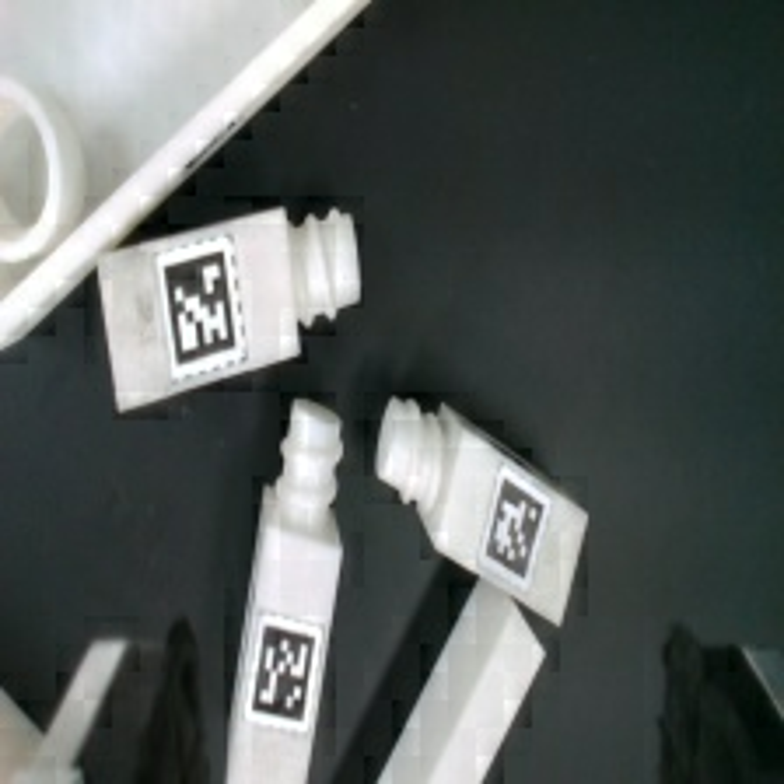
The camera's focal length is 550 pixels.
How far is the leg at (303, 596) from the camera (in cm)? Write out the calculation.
Real size: about 3.3 cm
Edges: (249, 589), (335, 601)
Size in the image = sqrt((335 - 249)^2 + (601 - 589)^2) = 87 px
Depth = focal length * real size / size in the image = 550 * 3.3 / 87 = 20.9 cm
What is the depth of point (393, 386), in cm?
24.3
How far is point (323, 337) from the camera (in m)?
0.23
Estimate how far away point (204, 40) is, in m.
0.21
